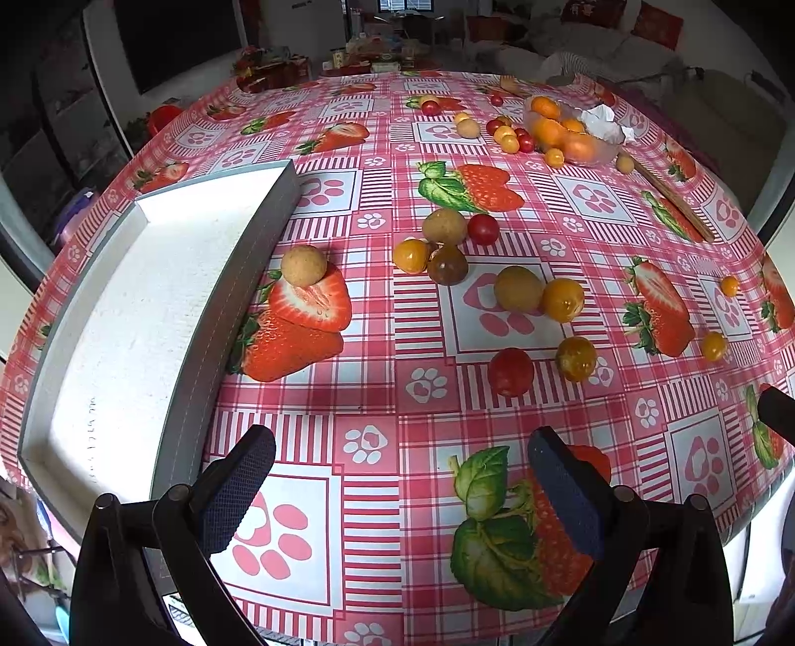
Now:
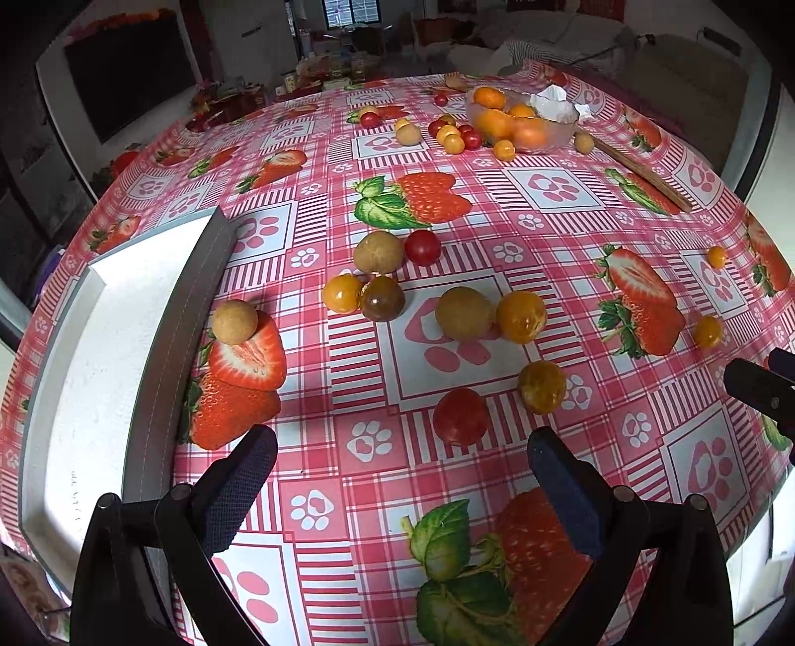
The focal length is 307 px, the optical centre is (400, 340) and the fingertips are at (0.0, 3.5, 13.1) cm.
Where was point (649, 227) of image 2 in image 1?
[673, 249]
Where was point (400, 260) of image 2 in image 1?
[462, 236]
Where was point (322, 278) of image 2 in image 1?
[388, 241]
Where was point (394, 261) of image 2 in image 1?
[459, 236]
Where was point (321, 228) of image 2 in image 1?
[386, 197]
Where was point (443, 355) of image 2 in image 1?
[495, 321]
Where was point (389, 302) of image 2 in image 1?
[455, 269]
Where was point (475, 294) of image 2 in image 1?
[530, 274]
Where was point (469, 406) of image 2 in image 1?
[519, 363]
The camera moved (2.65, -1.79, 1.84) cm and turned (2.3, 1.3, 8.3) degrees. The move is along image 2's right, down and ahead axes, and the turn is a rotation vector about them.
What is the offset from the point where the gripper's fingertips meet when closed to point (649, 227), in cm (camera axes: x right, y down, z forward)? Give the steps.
Same point in image 1: (673, 249)
Lens distortion: too large to triangulate
Depth by eye: about 18.9 cm
Right of the camera: about 21.7 cm
Down from the camera: about -9.9 cm
From the fingertips = (right, down, depth) - fingertips = (21.7, -9.9, 18.9) - (0.0, 3.5, 13.1) = (21.7, -13.4, 5.8) cm
Between the fingers? no
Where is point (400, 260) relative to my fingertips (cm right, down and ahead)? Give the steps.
Same point in image 1: (462, 236)
Lens distortion: too large to triangulate
Depth by eye: about 16.4 cm
Right of the camera = (x - centre x) * depth / focal length = (400 - 400) * 16.4 / 307 = 0.0 cm
Down from the camera = (y - centre y) * depth / focal length = (260 - 340) * 16.4 / 307 = -4.3 cm
From the fingertips = (right, down, depth) - fingertips = (0.0, -4.3, 16.4) - (0.0, 3.5, 13.1) = (0.0, -7.8, 3.3) cm
Between the fingers? no
